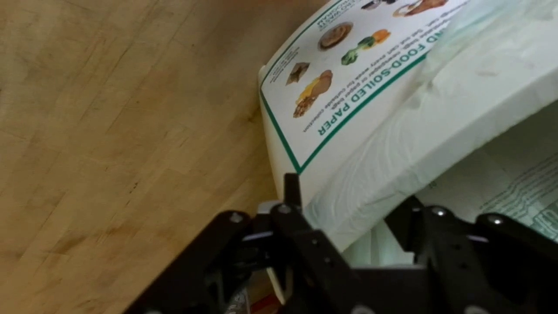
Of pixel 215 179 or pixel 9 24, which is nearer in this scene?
pixel 9 24

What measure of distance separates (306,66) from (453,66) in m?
0.114

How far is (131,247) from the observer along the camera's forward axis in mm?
421

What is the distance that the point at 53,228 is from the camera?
0.360 m

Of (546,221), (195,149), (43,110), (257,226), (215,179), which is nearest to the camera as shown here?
(257,226)

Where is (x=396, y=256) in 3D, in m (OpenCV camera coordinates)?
(0.086, 0.073, 0.239)

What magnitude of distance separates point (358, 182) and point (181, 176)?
275mm

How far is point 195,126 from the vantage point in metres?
0.332

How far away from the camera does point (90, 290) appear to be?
1.484 feet

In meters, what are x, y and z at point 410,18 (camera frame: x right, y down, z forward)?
(0.080, -0.087, 0.199)

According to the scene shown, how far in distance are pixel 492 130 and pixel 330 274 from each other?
91mm

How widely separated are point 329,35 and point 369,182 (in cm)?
14.5

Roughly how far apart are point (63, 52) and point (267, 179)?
0.830 ft

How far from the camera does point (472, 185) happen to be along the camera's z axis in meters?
0.249

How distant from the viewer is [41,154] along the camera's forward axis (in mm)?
298

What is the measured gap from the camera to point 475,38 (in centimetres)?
14.4

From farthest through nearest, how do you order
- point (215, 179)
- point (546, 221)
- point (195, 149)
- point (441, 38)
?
point (215, 179) > point (195, 149) > point (546, 221) > point (441, 38)

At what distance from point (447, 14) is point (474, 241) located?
0.443 ft

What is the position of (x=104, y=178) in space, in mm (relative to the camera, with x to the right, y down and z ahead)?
(-187, 21, 338)

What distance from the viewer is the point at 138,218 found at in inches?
15.41

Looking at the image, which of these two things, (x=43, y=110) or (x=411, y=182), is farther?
(x=43, y=110)

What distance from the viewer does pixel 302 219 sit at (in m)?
0.119
